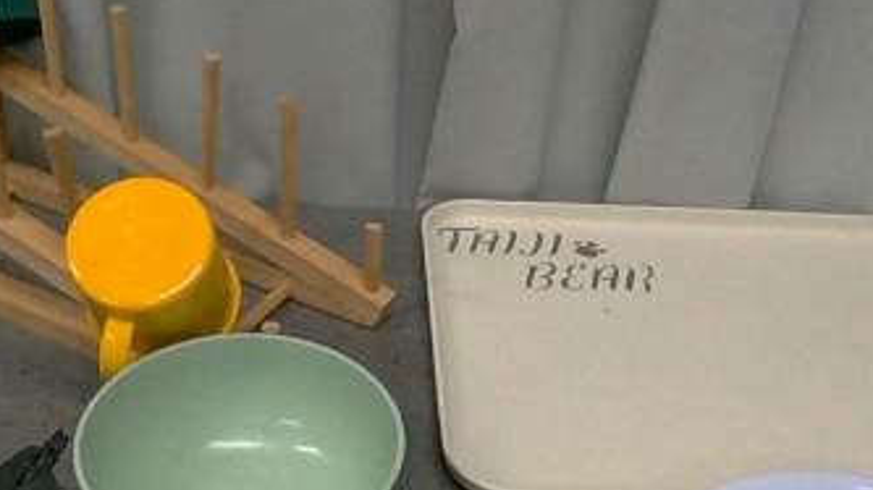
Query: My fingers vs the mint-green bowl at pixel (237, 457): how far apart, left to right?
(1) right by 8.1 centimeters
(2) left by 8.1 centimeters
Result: 2
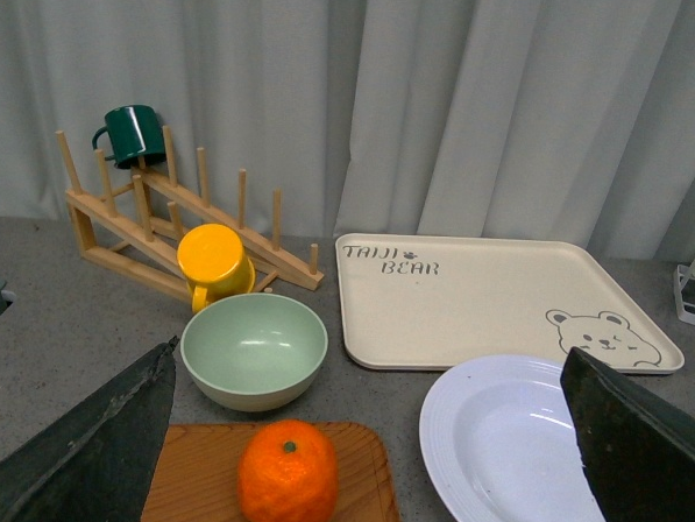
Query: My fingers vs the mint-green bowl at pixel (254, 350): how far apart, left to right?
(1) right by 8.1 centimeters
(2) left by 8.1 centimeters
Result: 2
